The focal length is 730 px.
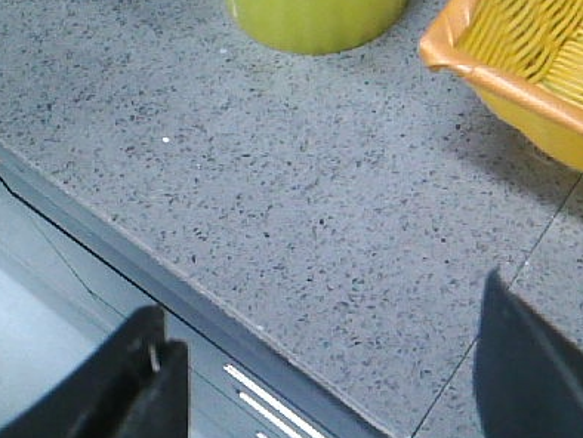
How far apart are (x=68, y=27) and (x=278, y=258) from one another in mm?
188

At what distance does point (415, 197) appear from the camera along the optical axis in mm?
344

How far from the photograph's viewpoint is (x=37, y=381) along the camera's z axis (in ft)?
4.02

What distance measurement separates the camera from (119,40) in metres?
0.40

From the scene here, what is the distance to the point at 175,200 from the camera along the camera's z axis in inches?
13.82

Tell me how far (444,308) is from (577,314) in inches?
2.20

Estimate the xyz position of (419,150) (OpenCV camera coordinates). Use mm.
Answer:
(63, -34, 356)

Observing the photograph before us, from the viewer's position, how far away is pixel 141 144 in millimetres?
367

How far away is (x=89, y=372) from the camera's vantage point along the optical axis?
93 mm

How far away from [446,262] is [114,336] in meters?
0.24

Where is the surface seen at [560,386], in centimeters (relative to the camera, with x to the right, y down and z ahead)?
(3.1, 1.9, 8.5)

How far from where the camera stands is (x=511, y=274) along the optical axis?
324mm

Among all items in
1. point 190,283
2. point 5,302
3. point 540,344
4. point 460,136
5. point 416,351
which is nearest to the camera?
point 540,344

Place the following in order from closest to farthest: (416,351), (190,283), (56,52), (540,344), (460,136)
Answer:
(540,344) → (416,351) → (190,283) → (460,136) → (56,52)

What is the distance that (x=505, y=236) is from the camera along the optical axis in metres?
0.33

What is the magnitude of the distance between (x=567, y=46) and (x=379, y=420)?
7.99 inches

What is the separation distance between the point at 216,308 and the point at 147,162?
8.4cm

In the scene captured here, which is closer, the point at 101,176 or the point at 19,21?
the point at 101,176

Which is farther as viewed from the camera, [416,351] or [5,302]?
[5,302]

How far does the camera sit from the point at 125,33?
403mm

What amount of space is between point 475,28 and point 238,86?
13.5 centimetres

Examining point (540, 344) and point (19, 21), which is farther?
point (19, 21)

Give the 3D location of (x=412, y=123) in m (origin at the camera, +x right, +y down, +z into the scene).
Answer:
(0.061, -0.048, 0.364)
